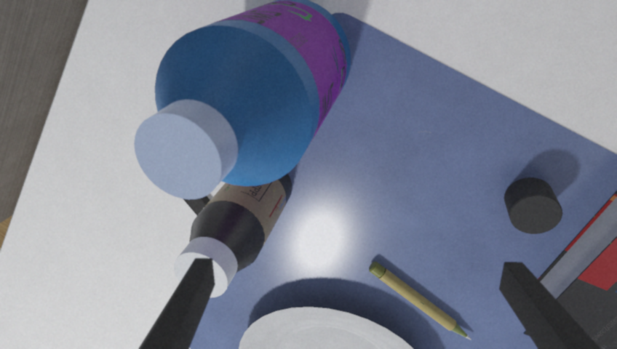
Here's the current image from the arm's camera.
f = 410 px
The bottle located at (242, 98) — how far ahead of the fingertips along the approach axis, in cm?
3.4 cm
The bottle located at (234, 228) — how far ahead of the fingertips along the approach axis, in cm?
9.1 cm
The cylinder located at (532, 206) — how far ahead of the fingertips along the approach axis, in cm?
10.8 cm
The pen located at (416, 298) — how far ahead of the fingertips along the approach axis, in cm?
14.5 cm
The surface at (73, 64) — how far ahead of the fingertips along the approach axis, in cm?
18.4 cm
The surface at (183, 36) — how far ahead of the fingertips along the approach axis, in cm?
5.5 cm
